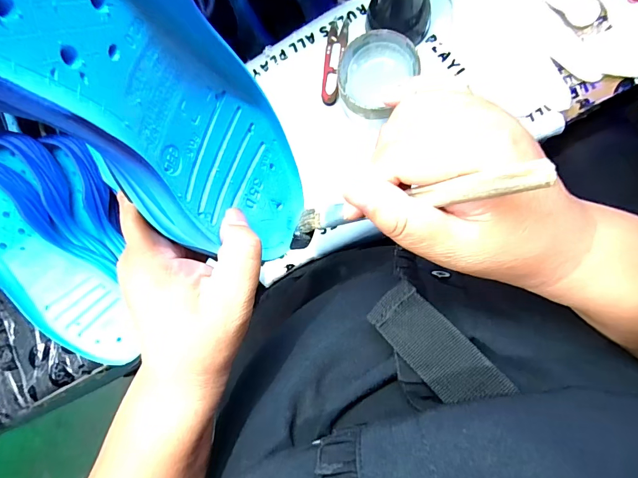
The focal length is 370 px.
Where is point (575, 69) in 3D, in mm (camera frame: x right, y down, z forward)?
(272, -181, 409)

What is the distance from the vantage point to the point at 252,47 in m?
0.510

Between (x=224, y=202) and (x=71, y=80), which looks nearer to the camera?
(x=71, y=80)

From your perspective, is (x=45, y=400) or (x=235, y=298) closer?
(x=235, y=298)

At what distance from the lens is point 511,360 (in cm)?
20.6

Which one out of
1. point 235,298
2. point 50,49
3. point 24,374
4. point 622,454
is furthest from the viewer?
point 24,374

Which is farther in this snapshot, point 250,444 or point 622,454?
point 250,444

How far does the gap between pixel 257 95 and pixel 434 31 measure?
0.319 metres

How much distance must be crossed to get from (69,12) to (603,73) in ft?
1.592

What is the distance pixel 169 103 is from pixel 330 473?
17.0 cm

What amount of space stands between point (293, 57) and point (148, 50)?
1.070 ft

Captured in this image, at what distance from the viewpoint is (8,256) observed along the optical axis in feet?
1.144

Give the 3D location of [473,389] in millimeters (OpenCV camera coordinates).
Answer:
(79, 77, 194)

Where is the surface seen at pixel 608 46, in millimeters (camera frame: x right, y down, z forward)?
(304, -203, 405)

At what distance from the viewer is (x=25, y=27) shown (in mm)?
108

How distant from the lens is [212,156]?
199 mm

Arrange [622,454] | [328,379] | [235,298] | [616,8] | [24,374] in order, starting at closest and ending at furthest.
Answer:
[622,454] → [235,298] → [328,379] → [616,8] → [24,374]

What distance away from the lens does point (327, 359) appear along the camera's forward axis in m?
0.239

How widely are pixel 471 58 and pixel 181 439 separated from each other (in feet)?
1.488

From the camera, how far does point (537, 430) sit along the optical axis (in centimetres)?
14.5

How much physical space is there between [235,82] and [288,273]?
0.884 feet

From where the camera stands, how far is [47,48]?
0.372ft

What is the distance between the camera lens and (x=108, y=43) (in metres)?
0.132
